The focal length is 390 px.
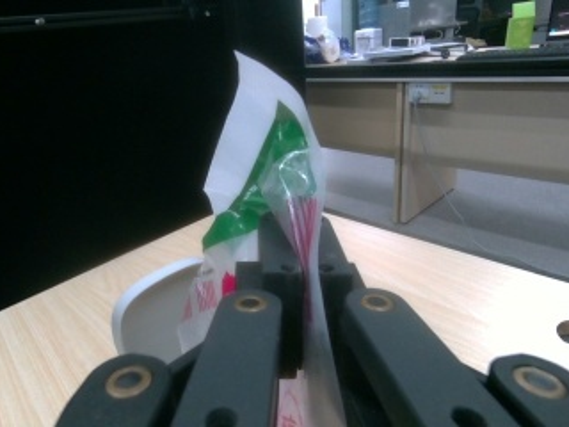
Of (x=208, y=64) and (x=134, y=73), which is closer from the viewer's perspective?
(x=134, y=73)

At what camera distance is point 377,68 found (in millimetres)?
1603

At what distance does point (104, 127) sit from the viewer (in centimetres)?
82.8

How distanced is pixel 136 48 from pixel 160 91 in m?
0.108

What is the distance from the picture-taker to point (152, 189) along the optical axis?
94.7 cm

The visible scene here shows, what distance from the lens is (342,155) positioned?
2325 mm

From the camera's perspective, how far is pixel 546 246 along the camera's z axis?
66.99 inches

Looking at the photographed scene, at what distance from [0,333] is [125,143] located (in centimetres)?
52.6

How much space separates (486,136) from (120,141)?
4.481 feet

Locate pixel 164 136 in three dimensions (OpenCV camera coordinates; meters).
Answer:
(-0.300, -0.193, 0.943)

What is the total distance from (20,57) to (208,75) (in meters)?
0.440

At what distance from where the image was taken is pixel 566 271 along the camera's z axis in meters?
1.542

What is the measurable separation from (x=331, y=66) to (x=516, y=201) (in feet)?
3.908

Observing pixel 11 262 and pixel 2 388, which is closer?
pixel 2 388

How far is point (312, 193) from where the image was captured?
0.305 ft

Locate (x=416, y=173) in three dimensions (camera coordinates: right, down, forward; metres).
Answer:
(0.615, -0.188, 1.862)

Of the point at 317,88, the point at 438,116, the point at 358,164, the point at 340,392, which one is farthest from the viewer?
the point at 358,164

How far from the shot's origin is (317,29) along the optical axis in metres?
1.908

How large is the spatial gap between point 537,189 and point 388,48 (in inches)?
43.50

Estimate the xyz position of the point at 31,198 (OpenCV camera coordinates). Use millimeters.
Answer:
(-515, -31, 744)

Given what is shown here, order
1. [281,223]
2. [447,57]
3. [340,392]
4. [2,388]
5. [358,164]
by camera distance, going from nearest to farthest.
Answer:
[340,392]
[281,223]
[2,388]
[447,57]
[358,164]

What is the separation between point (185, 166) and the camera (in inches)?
39.66

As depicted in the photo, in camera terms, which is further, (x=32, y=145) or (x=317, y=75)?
(x=317, y=75)
